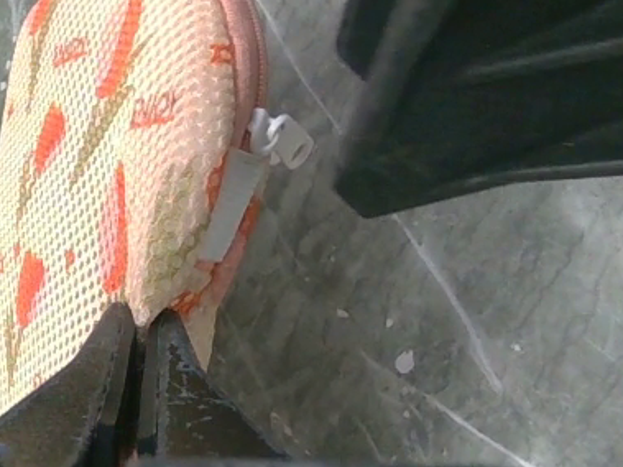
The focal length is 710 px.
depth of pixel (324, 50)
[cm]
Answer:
29.3 cm
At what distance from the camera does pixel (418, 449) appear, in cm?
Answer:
26.5 cm
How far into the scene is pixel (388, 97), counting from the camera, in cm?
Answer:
10.6 cm
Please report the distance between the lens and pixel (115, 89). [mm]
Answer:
162 mm
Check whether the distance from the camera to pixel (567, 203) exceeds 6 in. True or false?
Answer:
true
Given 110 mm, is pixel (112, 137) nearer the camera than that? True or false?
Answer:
false
